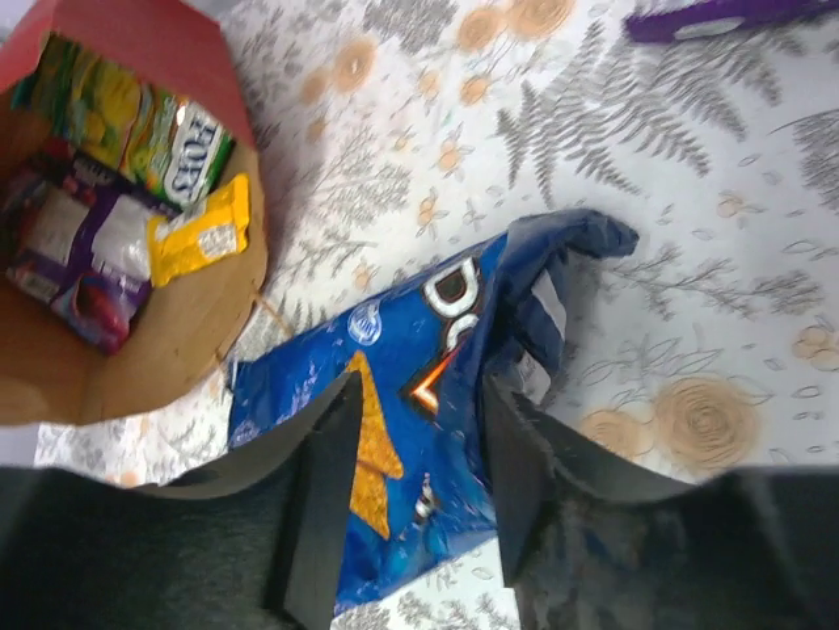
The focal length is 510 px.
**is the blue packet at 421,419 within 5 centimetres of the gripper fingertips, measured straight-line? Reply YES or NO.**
NO

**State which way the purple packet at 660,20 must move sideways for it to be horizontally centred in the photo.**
left

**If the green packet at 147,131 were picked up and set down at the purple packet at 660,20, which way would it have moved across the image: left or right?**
right

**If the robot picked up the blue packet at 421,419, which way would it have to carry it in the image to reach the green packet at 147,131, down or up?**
up

